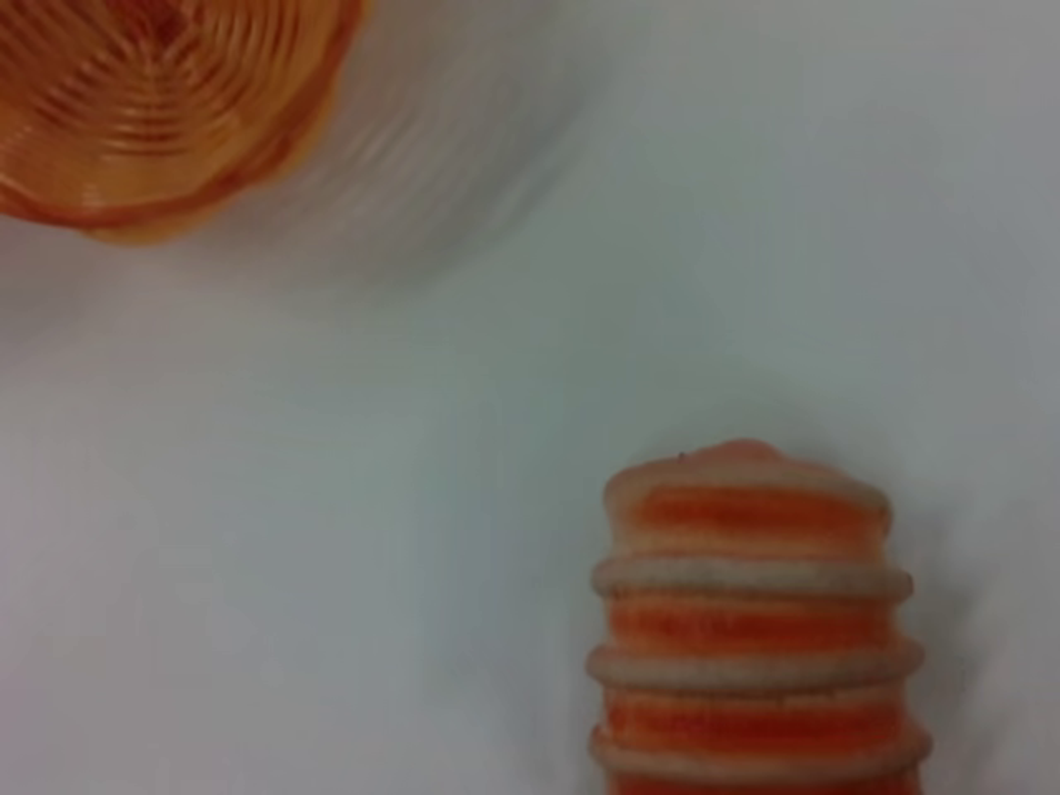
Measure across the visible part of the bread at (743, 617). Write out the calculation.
Real size ≈ 5.2 cm
Endpoints: (605, 617), (898, 617)
Size in the image = 898 - 605 = 293 px
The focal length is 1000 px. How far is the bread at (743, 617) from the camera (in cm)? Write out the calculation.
Depth = focal length · real size / size in the image = 1000 · 5.2 / 293 = 17.7 cm
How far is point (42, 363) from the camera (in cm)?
22.6
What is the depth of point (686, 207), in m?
0.225
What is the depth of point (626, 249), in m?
0.224
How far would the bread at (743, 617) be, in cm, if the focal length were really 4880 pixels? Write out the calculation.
Depth = focal length · real size / size in the image = 4880 · 5.2 / 293 = 86.6 cm
